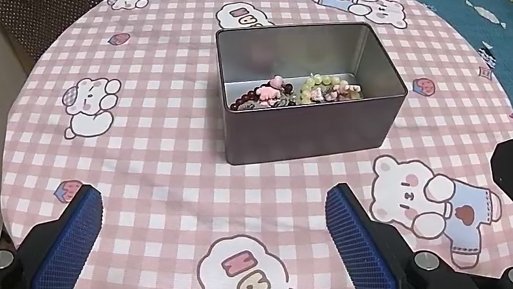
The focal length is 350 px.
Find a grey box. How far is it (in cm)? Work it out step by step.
Location: (346, 51)
Endpoints: (308, 24), (318, 155)
Apparent span = sqrt((318 - 308)**2 + (155 - 24)**2) = 131 px
True span ~ 11.5 cm
Depth = focal length * true span / apparent span = 350 * 11.5 / 131 = 30.7 cm
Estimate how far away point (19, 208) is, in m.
0.260
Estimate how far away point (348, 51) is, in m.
0.323
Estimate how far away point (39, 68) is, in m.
0.382
